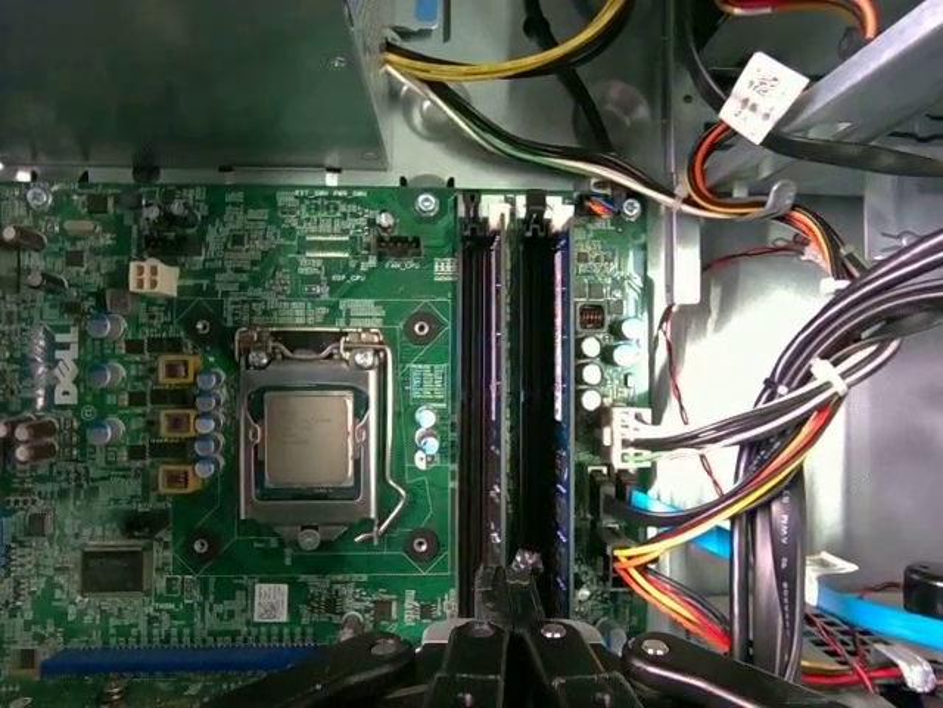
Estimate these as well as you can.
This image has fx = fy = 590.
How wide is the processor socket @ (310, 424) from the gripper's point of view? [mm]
About 29 mm.
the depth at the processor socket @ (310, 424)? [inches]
About 8 in.
